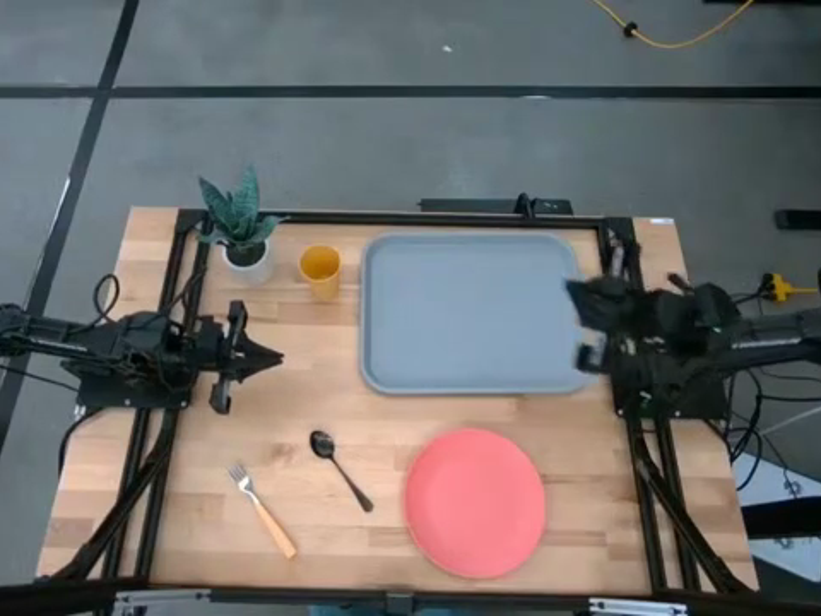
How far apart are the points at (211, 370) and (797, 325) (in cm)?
86.2
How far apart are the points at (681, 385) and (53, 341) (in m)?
1.021
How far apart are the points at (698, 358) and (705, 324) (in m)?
0.079
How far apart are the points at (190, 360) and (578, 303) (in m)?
0.578
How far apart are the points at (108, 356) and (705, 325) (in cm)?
86.2
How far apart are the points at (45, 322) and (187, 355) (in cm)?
23.9
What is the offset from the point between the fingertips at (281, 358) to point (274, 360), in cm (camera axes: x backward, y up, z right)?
0.9, -0.2, -0.9
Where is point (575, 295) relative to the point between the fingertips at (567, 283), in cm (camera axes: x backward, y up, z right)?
-0.3, -1.5, 1.2
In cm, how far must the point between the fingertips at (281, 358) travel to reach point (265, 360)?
2.5
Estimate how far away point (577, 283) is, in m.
0.698
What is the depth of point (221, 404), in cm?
81.3
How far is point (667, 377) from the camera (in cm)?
89.5
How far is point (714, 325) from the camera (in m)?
0.697
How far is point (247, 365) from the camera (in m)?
0.858
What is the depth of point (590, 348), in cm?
74.4
